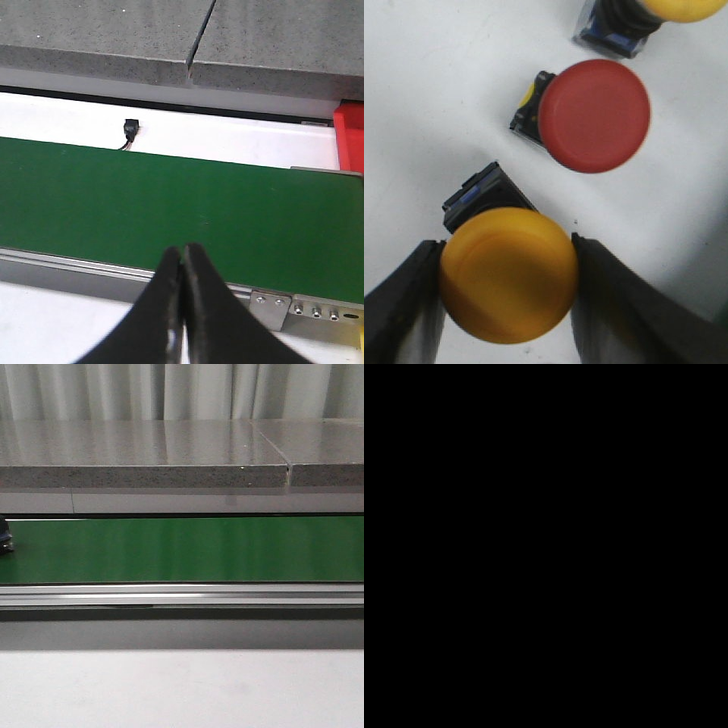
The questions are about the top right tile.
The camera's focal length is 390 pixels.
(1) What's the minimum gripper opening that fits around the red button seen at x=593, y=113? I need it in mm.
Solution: My estimate is 38 mm.
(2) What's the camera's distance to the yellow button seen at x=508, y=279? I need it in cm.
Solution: Looks like 10.9 cm.
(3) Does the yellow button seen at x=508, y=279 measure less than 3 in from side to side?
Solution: yes
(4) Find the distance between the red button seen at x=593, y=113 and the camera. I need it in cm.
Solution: It's 13.0 cm away.
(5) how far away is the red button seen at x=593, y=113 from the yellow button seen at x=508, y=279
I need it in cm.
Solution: I get 6.0 cm.
